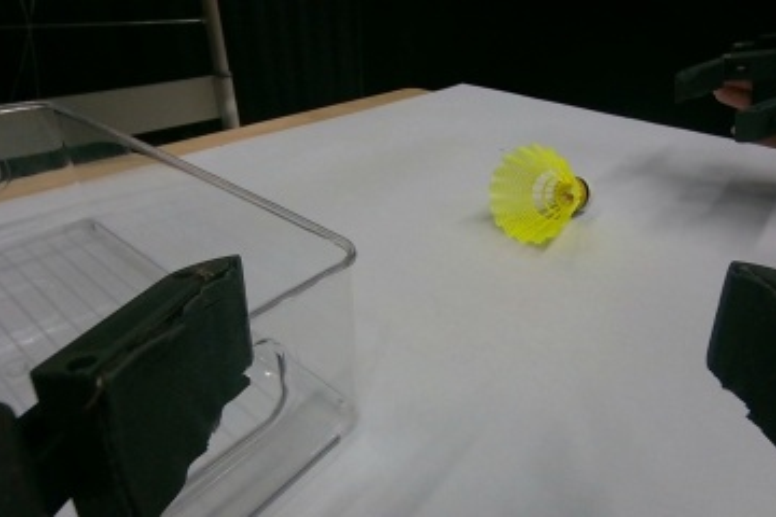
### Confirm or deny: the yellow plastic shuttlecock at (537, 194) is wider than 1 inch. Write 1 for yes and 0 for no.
1

